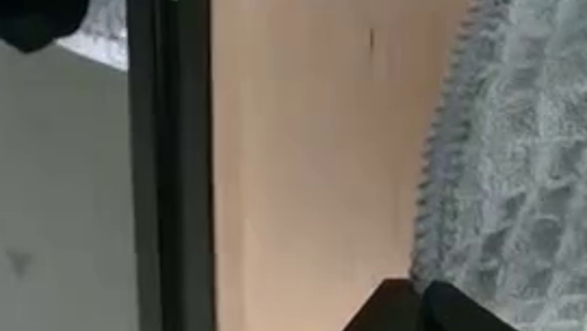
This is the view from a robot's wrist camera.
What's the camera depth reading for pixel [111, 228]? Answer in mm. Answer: 1174 millimeters
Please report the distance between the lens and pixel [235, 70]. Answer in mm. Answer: 154 millimeters
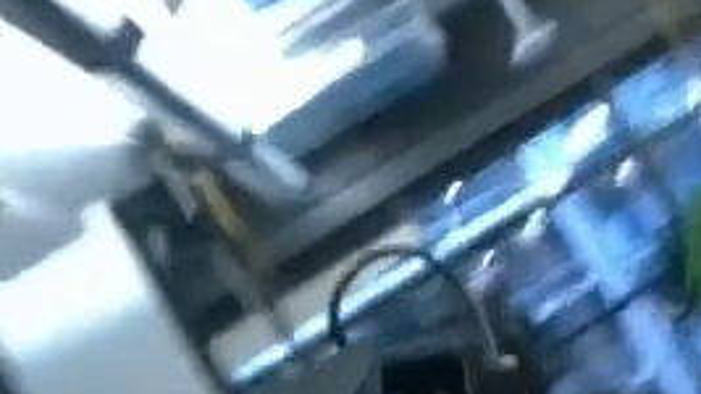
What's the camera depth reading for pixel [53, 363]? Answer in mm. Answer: 3631 millimeters
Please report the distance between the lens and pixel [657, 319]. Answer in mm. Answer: 4311 millimeters
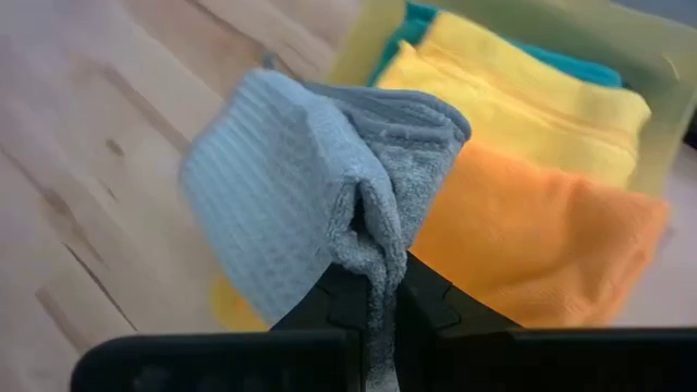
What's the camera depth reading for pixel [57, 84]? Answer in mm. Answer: 321 millimeters
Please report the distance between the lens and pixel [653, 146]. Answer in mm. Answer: 236 millimeters
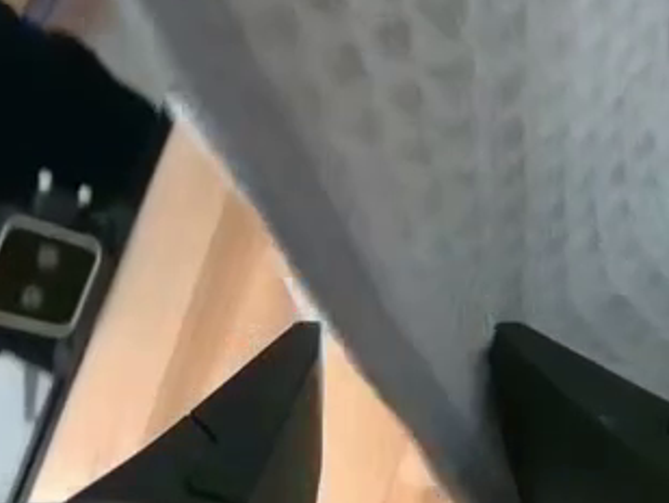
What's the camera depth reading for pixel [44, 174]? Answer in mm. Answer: 754 millimeters
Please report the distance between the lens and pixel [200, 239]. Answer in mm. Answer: 288 millimeters
